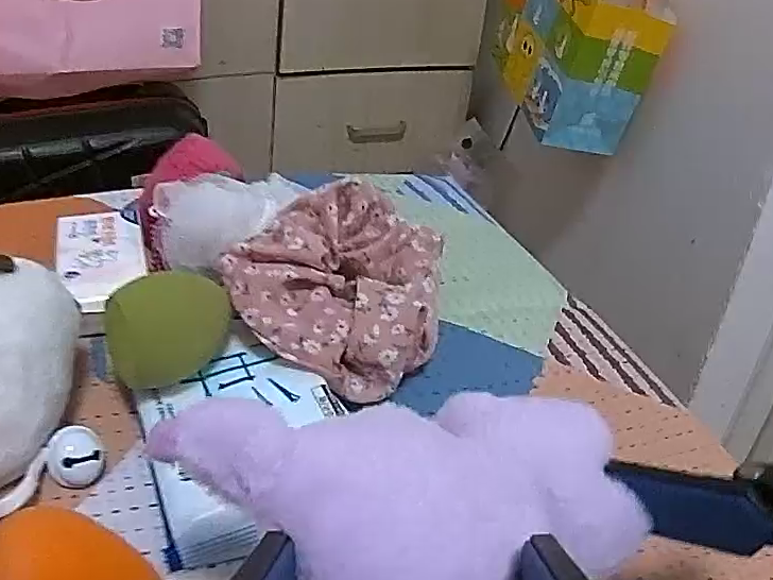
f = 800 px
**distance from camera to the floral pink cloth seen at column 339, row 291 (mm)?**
The floral pink cloth seen at column 339, row 291 lies at roughly 306 mm from the camera.

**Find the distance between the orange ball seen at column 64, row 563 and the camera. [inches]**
From the viewpoint of this photo, the orange ball seen at column 64, row 563 is 7.6 in away.

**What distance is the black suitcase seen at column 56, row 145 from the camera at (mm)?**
Seen from the camera, the black suitcase seen at column 56, row 145 lies at a depth of 822 mm.

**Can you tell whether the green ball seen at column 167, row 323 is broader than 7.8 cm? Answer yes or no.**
no

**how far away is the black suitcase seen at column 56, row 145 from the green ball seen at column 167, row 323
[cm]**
The actual distance between the green ball seen at column 167, row 323 and the black suitcase seen at column 56, row 145 is close to 68.2 cm.

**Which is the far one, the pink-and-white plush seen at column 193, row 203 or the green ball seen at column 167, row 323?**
Of the pair the pink-and-white plush seen at column 193, row 203 and the green ball seen at column 167, row 323, the one farther out is the pink-and-white plush.

